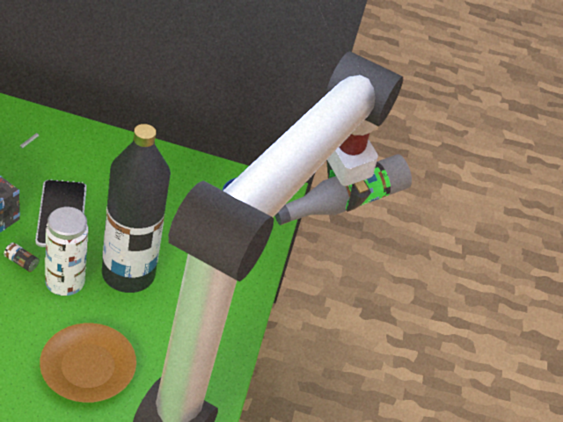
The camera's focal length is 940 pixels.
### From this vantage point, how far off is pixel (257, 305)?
154 cm

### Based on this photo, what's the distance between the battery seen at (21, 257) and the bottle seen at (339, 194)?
51 cm

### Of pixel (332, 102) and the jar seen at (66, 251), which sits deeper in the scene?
the jar seen at (66, 251)

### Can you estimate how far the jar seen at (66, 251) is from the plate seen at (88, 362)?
17 cm

